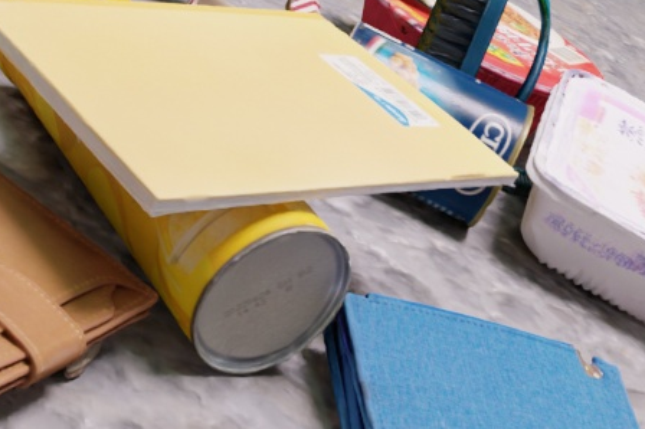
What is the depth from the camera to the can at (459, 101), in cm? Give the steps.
Edges: (352, 36), (532, 125)
Real size across the view ≈ 11.1 cm
Size in the image = sqrt((532 - 352)^2 + (125 - 36)^2) = 201 px
Focal length ≈ 1320 px
Distance from the camera = focal length * real size / size in the image = 1320 * 11.1 / 201 = 72.9 cm
